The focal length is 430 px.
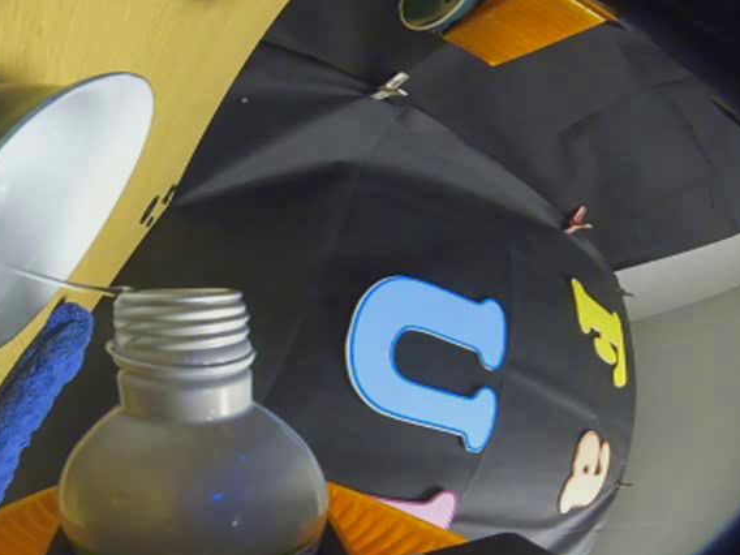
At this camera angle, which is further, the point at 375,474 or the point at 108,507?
the point at 375,474

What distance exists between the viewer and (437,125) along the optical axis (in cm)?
80.2

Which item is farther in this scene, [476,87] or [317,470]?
[476,87]

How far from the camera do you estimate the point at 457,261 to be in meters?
0.763

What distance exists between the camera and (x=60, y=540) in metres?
0.064

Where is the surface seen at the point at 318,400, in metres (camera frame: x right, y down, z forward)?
(-0.067, 0.195, 0.583)

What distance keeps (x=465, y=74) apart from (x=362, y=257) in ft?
1.889

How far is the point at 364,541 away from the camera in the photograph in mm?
90

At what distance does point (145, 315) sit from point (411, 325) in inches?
23.75

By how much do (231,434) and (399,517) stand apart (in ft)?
0.192

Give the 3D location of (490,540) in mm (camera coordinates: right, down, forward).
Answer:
(39, 67, 86)

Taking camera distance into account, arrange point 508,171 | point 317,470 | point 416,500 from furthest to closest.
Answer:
point 508,171 → point 416,500 → point 317,470

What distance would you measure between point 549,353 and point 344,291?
1.468 feet

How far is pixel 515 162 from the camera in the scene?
84.5 cm

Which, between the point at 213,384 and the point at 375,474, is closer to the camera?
the point at 213,384

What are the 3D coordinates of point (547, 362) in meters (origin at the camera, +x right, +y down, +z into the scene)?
(0.366, 0.158, 0.783)

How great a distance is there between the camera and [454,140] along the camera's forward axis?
2.655 ft

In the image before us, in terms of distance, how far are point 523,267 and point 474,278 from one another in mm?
120

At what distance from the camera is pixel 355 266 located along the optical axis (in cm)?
65.0

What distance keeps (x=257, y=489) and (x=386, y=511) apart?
0.048 m

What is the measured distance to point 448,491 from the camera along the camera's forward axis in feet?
1.810

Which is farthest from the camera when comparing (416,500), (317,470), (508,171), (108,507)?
(508,171)

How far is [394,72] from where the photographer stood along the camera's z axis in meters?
0.809
